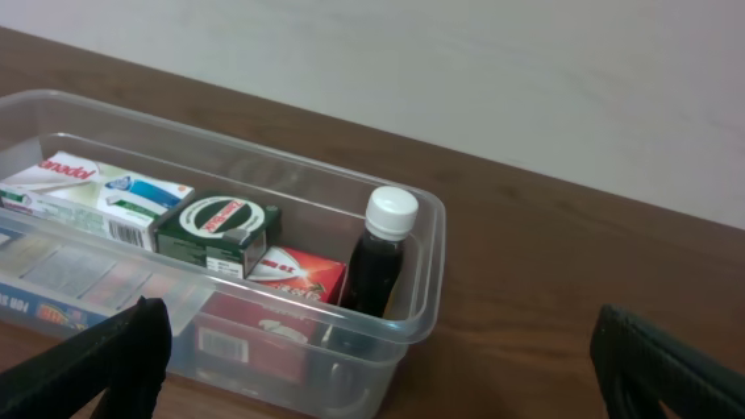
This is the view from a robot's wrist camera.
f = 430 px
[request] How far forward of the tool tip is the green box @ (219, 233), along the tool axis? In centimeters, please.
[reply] Approx. 16.5 centimeters.
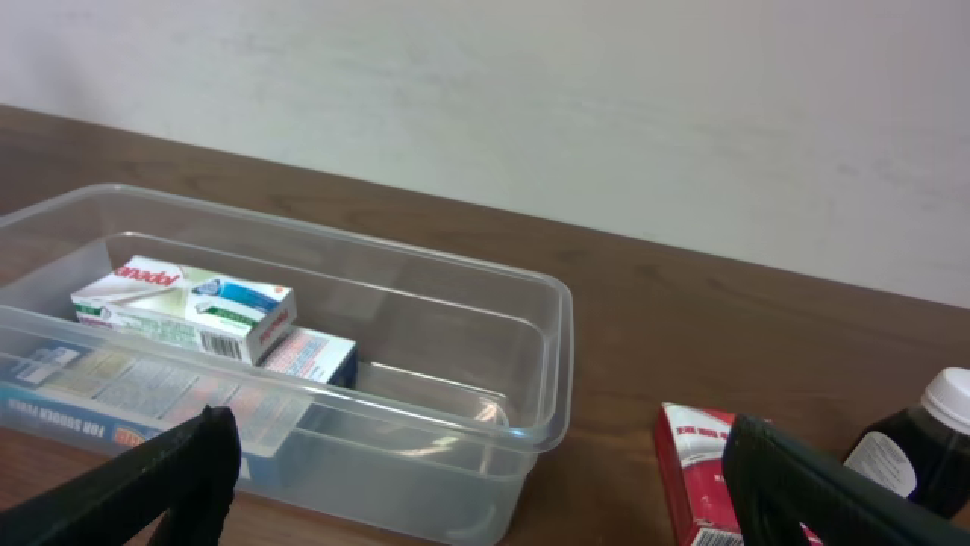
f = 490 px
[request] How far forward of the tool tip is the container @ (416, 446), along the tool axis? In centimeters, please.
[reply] Approx. 9.1 centimeters.
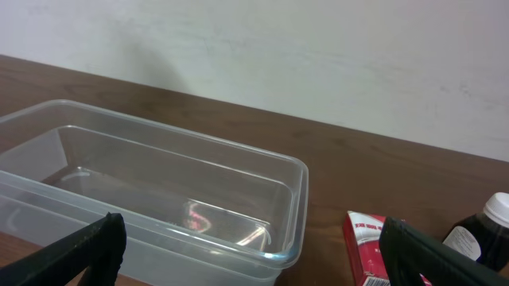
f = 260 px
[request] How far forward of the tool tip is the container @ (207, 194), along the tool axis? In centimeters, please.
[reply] Approx. 21.4 centimeters.
